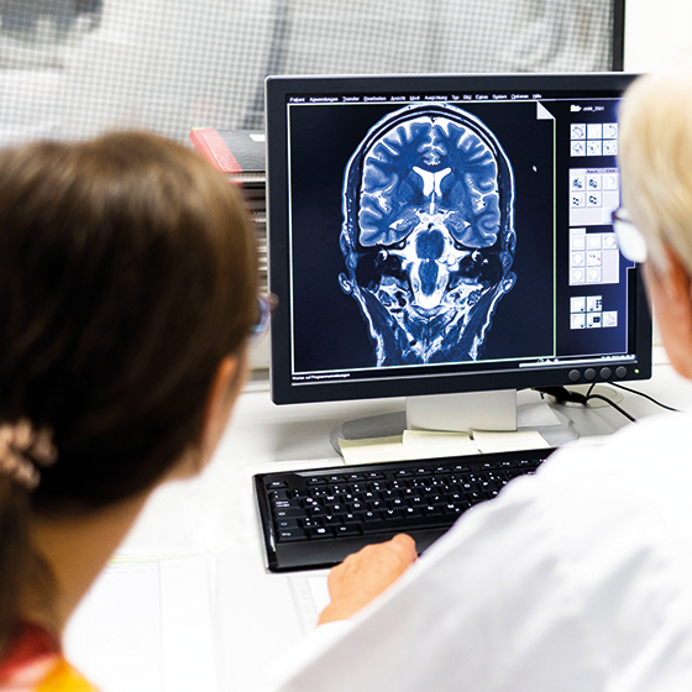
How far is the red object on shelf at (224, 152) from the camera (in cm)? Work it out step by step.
Opposite edges: (191, 141), (266, 142)
True size ≈ 11.2 cm
Size in pixels = sqrt((266 - 191)^2 + (142 - 141)^2) = 75 px
Focal length ≈ 1080 px
Depth = focal length * true size / size in pixels = 1080 * 11.2 / 75 = 161.3 cm
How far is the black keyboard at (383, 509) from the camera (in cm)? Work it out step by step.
Opposite edges: (252, 477), (555, 449)
True size ≈ 36.0 cm
Size in pixels = sqrt((555 - 252)^2 + (477 - 449)^2) = 304 px
Depth = focal length * true size / size in pixels = 1080 * 36.0 / 304 = 127.9 cm
